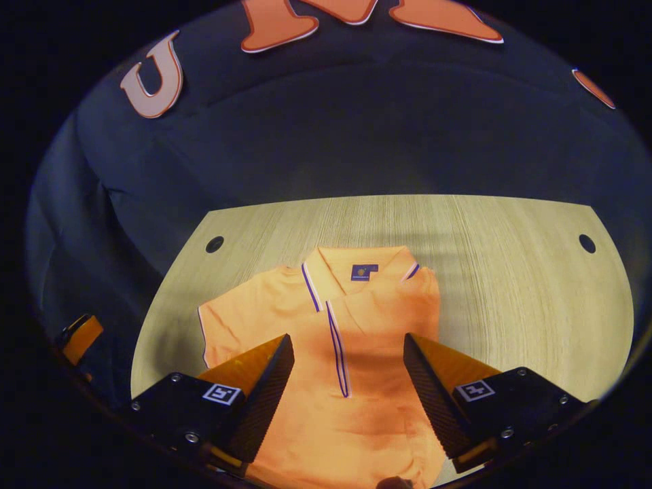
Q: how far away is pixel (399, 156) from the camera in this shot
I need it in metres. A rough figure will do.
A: 0.34
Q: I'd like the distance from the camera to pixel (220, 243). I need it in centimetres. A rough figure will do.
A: 49
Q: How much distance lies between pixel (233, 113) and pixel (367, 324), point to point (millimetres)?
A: 449
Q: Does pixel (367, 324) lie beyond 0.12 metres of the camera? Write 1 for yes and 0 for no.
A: 1
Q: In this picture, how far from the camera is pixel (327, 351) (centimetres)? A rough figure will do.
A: 25
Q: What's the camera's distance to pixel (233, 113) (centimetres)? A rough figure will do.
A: 30
